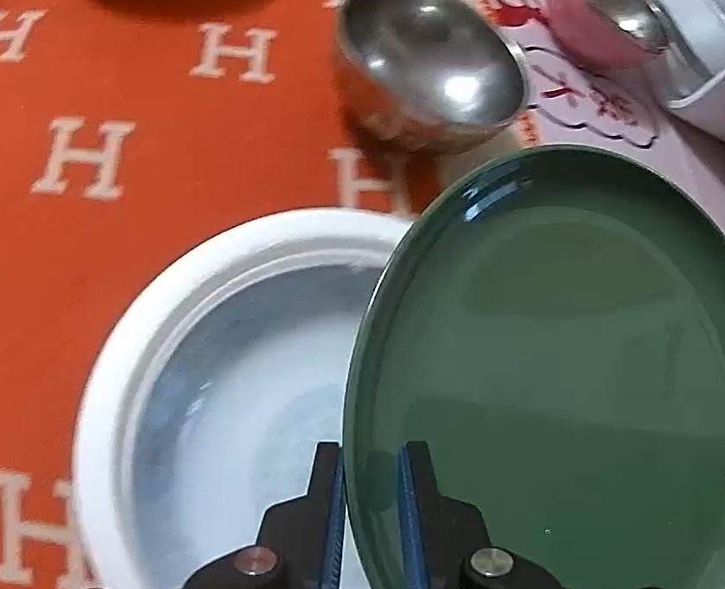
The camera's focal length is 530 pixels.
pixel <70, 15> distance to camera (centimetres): 26
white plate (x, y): <211, 395>
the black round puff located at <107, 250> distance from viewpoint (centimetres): No black round puff in view
